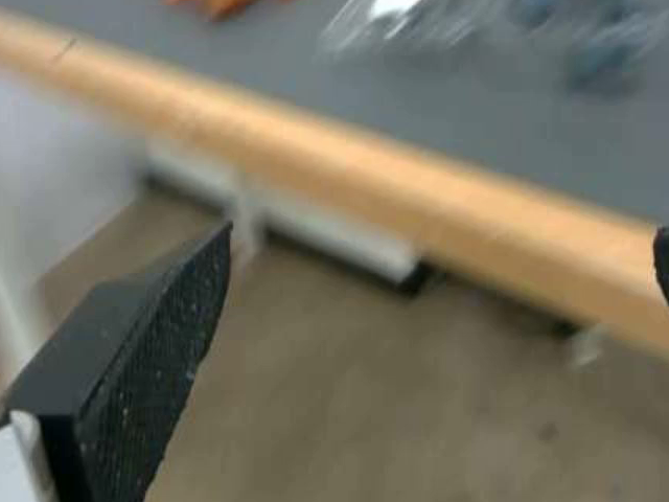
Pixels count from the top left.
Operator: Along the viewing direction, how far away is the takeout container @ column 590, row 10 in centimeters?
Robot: 34.0 cm
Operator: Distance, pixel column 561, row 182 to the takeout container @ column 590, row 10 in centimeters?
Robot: 18.7 cm
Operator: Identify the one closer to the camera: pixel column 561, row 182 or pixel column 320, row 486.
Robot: Pixel column 561, row 182
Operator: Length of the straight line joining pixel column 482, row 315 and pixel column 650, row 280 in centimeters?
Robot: 108.6 cm
